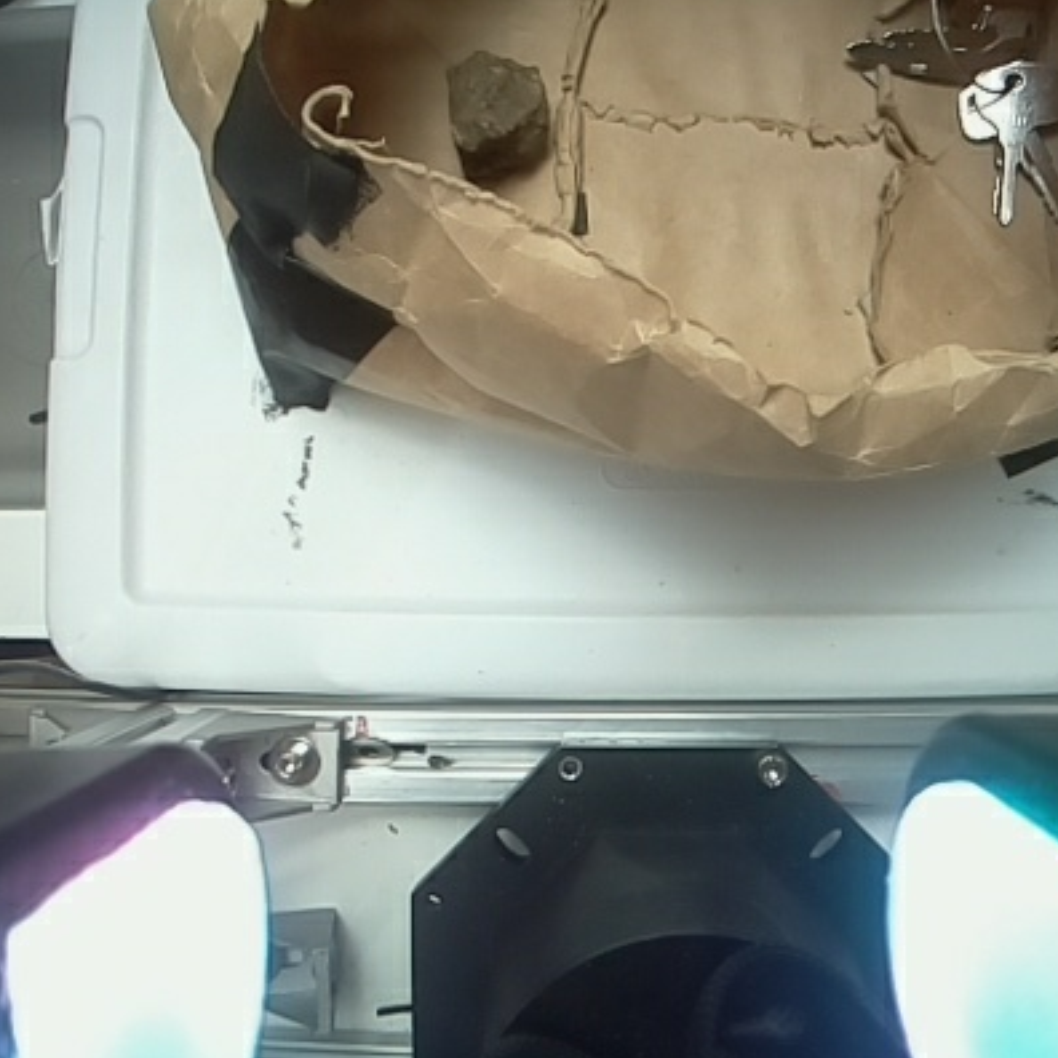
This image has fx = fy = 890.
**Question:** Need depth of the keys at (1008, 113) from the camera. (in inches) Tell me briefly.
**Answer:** The keys at (1008, 113) lies at roughly 11.0 inches from the camera.

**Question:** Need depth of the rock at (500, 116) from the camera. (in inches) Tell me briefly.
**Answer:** The rock at (500, 116) lies at roughly 10.3 inches from the camera.

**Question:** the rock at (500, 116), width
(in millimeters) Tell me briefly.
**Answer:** For the rock at (500, 116), the width is 30 millimeters.

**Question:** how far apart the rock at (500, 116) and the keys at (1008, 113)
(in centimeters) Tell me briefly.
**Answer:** Measured point to point, the rock at (500, 116) and the keys at (1008, 113) are 16.6 centimeters apart.

